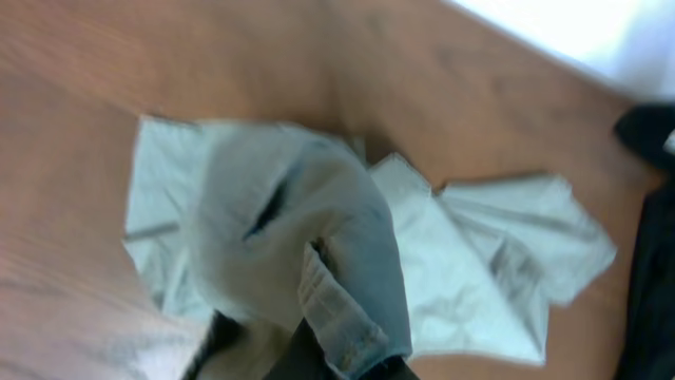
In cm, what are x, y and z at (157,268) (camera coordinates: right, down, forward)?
(-18.0, 7.7, 33.5)

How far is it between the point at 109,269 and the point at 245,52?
0.276 metres

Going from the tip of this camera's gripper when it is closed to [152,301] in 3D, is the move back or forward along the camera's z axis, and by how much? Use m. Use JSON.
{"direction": "forward", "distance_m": 0.236}

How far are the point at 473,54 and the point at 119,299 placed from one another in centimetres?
53.2

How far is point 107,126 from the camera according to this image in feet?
1.151

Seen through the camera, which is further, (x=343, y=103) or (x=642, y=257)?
(x=642, y=257)

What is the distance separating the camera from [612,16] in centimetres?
46.4

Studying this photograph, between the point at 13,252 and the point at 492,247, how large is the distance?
0.499 m

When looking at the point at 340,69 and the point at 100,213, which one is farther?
the point at 340,69

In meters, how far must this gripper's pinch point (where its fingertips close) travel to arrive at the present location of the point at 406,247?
0.298

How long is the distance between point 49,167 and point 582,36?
699mm

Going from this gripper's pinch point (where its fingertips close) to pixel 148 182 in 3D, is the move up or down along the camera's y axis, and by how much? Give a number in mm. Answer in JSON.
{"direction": "up", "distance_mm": 42}

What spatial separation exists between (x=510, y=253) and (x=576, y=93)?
302mm

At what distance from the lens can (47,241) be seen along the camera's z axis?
319mm

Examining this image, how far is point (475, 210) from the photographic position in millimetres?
435

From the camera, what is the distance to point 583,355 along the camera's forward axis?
445mm

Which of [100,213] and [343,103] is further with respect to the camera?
[343,103]

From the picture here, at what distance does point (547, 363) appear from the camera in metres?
0.429

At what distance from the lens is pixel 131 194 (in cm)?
34.4

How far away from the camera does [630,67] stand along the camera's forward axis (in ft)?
1.723

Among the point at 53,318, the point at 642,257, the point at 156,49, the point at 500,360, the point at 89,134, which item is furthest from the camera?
the point at 642,257

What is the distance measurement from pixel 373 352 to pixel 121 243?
35.2 centimetres

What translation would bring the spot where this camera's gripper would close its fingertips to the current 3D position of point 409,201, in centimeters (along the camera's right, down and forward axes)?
(8.0, -2.2, 29.9)

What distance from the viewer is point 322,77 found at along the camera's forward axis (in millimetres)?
426

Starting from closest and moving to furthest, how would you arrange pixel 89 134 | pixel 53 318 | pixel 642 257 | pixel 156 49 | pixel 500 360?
pixel 53 318 → pixel 89 134 → pixel 156 49 → pixel 500 360 → pixel 642 257

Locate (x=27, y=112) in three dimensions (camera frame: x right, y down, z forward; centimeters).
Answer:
(-30.9, -7.7, 33.5)

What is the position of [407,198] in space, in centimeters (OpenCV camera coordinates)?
(7.7, 1.0, 39.4)
